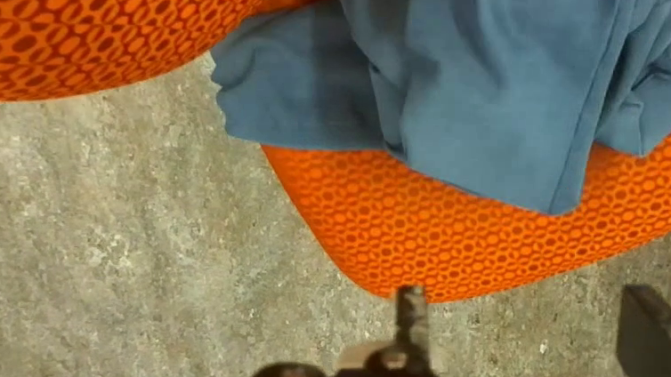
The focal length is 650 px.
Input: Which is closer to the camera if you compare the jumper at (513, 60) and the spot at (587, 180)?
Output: the jumper at (513, 60)
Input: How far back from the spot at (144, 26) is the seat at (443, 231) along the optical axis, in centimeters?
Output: 31.8 centimetres
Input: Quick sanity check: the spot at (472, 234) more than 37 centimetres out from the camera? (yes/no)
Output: yes
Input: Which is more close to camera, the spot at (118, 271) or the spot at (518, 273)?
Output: the spot at (518, 273)
